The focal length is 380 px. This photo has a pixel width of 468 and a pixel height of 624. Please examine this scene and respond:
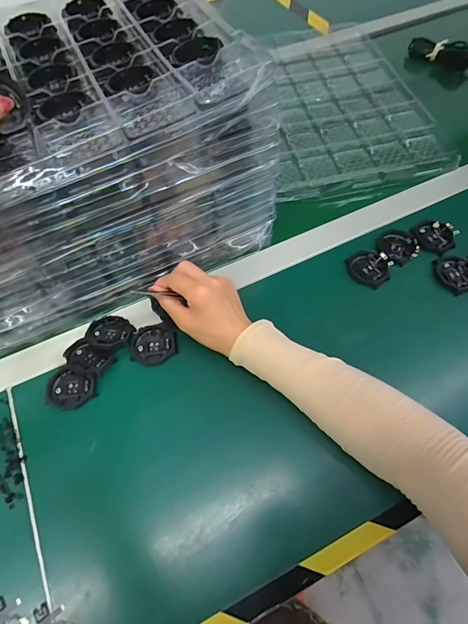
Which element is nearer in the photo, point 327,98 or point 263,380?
point 263,380

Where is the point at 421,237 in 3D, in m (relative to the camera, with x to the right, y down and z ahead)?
(0.259, -0.103, 0.517)

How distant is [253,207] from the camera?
1.509 ft

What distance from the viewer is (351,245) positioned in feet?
1.631

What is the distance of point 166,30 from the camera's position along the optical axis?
1.344 ft

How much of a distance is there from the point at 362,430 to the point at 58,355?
1.097ft

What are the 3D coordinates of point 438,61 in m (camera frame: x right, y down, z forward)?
(0.438, -0.537, 0.796)

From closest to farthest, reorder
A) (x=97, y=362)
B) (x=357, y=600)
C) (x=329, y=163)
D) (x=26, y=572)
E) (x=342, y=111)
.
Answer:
(x=26, y=572), (x=97, y=362), (x=329, y=163), (x=342, y=111), (x=357, y=600)

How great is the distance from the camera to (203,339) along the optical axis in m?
0.404

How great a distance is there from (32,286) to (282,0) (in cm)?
99.7

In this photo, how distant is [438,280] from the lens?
1.573 ft

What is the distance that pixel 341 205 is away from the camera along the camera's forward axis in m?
0.637

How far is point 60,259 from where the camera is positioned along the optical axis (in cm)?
38.7

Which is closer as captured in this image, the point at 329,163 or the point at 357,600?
the point at 329,163

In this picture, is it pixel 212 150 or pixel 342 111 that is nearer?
pixel 212 150

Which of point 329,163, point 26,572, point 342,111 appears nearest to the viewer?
point 26,572

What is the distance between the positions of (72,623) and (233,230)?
1.370ft

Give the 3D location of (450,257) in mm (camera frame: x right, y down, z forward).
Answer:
(284, -72, 491)

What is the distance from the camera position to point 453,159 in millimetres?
581

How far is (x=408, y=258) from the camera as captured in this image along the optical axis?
1.607 ft

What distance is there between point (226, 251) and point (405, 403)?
0.277 meters

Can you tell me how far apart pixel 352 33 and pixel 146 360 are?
913 mm

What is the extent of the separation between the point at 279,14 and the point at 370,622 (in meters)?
1.543
